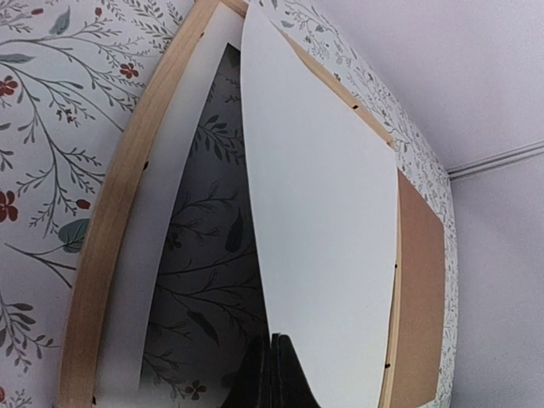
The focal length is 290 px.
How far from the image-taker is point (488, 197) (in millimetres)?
699

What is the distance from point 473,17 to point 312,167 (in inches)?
18.38

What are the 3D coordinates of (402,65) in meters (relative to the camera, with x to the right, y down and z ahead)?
(0.278, -0.280, 0.517)

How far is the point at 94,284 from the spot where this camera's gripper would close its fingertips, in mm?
90

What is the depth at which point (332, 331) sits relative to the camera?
0.783 ft

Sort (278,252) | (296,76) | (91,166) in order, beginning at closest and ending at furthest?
(91,166), (278,252), (296,76)

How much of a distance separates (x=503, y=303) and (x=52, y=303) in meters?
0.88

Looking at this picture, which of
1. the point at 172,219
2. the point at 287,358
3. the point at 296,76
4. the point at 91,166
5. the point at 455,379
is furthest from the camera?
the point at 455,379

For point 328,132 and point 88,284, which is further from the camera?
point 328,132

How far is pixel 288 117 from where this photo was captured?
0.27m

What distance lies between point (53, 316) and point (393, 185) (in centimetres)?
41.6

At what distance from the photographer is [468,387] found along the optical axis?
0.52 m

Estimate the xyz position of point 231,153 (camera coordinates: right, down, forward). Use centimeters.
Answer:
(-3.0, -3.7, 23.0)

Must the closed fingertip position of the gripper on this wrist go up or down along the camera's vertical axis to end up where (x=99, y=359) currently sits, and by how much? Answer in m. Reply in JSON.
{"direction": "down", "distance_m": 0.029}

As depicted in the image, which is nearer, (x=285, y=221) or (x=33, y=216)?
(x=33, y=216)

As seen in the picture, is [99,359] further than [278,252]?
No

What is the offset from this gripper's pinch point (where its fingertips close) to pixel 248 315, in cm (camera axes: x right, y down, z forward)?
(-1.6, 3.5, 11.2)

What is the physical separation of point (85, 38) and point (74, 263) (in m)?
0.16

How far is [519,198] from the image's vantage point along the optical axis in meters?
0.62

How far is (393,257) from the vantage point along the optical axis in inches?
13.59

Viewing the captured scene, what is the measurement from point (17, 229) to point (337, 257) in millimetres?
255

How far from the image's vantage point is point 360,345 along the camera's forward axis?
0.862 feet

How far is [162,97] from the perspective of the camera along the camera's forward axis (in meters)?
0.17

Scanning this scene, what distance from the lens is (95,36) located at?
165 millimetres

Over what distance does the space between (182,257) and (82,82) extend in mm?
137

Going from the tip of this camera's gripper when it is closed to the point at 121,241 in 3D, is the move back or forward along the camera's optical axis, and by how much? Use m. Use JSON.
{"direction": "forward", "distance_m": 0.044}

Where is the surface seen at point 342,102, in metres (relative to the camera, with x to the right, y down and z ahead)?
(0.094, -0.124, 0.347)
